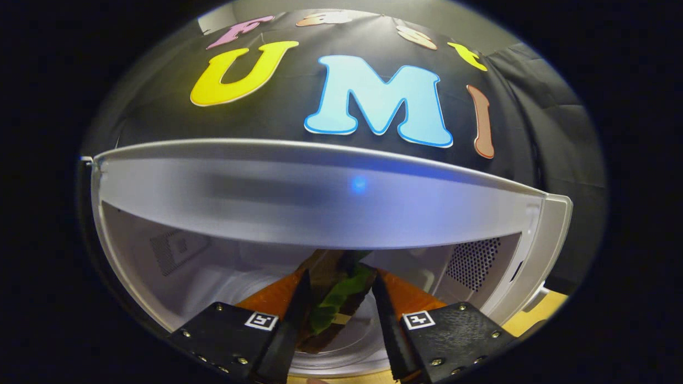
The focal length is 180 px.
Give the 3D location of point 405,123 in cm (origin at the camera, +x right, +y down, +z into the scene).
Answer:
(14.2, -17.7, 36.2)

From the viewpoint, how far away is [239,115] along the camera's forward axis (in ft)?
1.10

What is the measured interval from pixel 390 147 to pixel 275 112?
0.27m

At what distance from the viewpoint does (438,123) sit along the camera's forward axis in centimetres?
37.0

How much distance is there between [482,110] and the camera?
1.318ft

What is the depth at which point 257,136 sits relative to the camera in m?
0.34

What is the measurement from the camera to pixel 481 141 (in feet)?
1.33

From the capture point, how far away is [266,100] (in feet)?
1.12

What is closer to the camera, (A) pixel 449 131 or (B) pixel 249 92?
(B) pixel 249 92

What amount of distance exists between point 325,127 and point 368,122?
9.2 centimetres

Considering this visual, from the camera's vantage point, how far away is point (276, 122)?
1.137 feet

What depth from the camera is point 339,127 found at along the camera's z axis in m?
0.35

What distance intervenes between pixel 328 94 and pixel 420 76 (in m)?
0.27

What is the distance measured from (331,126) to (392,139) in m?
0.13

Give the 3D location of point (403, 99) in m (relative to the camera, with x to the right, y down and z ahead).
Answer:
(0.147, -0.255, 0.361)

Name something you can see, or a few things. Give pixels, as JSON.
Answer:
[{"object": "pale round turntable", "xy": [349, 341]}]
